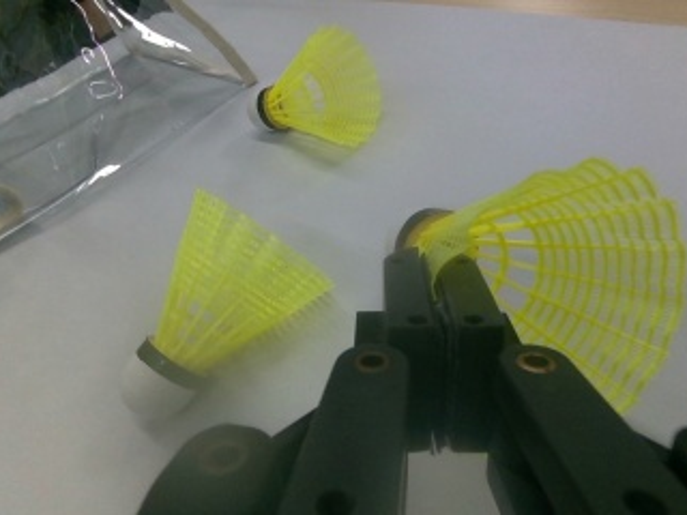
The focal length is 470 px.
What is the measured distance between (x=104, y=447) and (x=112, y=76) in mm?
377

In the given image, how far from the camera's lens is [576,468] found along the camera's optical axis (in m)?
0.047

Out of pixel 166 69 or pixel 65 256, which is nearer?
pixel 65 256

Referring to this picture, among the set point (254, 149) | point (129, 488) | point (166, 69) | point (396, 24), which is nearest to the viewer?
point (129, 488)

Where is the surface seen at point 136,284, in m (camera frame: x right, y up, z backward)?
(-0.101, -0.013, -0.238)

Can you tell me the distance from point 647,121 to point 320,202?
0.170m

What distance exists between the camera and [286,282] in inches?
6.50

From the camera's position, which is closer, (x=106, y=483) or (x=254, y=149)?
(x=106, y=483)

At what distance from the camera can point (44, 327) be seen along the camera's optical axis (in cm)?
23.5

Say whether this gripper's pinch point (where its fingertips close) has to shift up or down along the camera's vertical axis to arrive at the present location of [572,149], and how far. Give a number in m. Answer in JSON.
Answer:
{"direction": "up", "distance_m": 0.062}

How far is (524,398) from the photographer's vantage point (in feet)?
0.196

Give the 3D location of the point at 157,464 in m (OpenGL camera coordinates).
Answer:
(-0.065, -0.073, -0.169)

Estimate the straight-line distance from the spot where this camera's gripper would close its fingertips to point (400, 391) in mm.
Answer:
50

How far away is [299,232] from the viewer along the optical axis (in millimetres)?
232

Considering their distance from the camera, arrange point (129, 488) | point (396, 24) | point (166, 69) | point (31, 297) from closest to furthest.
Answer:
point (129, 488) → point (31, 297) → point (396, 24) → point (166, 69)

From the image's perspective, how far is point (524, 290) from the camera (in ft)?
0.509

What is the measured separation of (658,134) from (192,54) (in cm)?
37.7

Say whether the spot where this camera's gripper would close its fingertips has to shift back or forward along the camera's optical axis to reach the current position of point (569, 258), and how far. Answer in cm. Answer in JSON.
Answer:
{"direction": "forward", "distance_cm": 2.7}

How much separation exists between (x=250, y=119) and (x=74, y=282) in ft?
0.450

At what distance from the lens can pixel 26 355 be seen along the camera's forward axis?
0.740 ft

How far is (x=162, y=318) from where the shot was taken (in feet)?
0.572

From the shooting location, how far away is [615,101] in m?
0.237

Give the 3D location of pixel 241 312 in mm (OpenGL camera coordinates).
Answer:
(-35, -19, -166)

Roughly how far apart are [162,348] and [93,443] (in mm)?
51

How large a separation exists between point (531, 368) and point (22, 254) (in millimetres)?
304

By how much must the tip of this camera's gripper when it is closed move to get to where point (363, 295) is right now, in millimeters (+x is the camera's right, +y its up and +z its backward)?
(-10, -7, -84)

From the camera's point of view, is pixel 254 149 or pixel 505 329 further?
pixel 254 149
